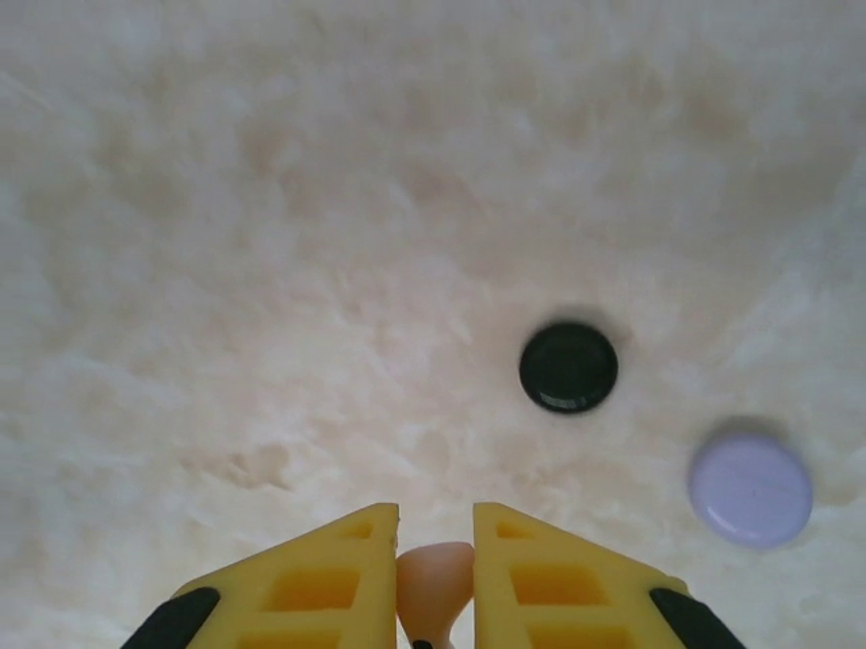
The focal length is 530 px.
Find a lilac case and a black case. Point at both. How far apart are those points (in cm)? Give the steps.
Lilac case: at (751, 488), depth ≈ 23.2 cm
Black case: at (568, 367), depth ≈ 26.5 cm
Gap across the image ≈ 8.9 cm
Depth gap = 26.5 - 23.2 = 3.3 cm
Straight-line distance = √(gap across the image² + depth gap²) = √(8.9² + 3.3²) = 9.5 cm
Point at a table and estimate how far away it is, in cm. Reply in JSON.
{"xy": [272, 244], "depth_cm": 34.8}
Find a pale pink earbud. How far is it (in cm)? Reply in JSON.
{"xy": [433, 586], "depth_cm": 9.2}
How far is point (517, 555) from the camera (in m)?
0.07
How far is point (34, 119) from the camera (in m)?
0.44
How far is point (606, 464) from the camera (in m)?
0.27
